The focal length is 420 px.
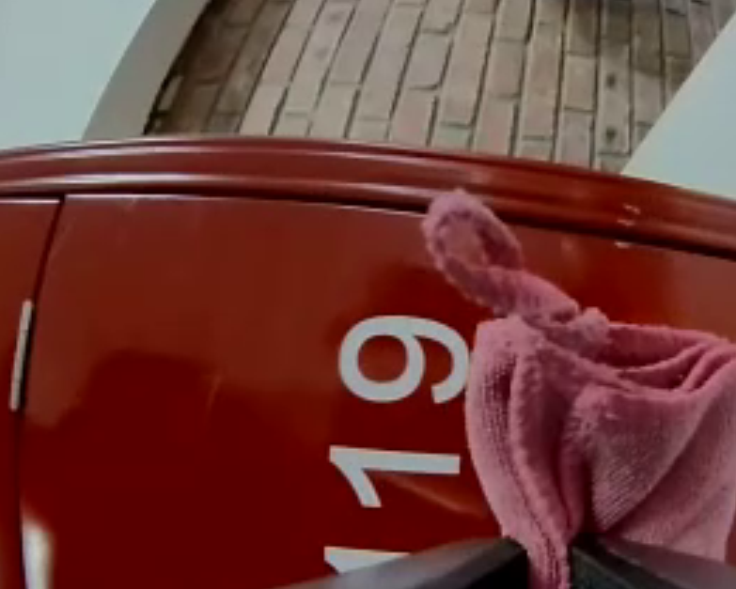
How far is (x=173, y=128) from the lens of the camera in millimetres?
694

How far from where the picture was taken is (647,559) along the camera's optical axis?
0.071 metres

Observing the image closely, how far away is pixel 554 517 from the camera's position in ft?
0.293

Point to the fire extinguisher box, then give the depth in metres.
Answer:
(198, 393), 0.129 metres

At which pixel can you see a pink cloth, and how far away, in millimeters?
(607, 435), 87 millimeters

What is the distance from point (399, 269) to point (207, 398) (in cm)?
6.6

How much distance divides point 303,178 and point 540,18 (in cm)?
71.9

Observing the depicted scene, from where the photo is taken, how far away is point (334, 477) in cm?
11.4

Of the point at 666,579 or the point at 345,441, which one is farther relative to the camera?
the point at 345,441

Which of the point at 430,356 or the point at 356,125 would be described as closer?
the point at 430,356

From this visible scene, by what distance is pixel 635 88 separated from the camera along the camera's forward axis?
562 millimetres

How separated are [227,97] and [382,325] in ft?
2.272

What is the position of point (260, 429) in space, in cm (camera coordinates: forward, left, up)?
(12.2, 3.1, -3.7)

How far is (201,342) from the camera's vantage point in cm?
13.2

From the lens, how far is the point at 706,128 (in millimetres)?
234

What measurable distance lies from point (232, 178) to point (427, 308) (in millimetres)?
76

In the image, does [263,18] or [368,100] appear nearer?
[368,100]

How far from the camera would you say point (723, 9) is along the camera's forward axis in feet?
1.908

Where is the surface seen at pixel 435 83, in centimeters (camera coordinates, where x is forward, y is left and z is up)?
(62.5, -8.4, 32.1)
